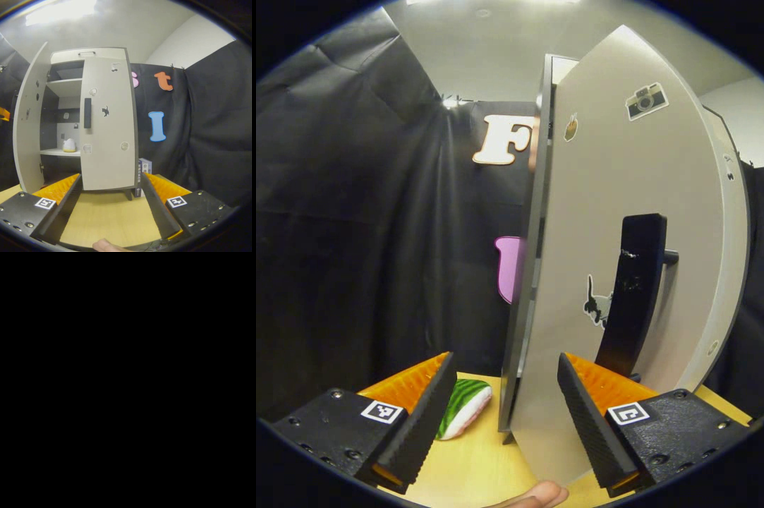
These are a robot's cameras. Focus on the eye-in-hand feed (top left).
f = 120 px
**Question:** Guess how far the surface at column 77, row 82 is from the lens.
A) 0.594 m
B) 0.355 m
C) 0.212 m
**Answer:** A

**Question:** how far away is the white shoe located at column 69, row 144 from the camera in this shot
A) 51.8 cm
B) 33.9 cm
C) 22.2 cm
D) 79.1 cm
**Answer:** A

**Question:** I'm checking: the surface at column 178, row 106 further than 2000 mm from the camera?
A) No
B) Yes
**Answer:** A

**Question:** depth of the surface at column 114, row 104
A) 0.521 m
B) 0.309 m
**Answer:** A

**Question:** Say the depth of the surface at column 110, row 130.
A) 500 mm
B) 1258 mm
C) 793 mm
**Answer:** A

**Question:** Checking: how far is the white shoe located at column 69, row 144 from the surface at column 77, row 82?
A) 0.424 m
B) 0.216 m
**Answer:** A

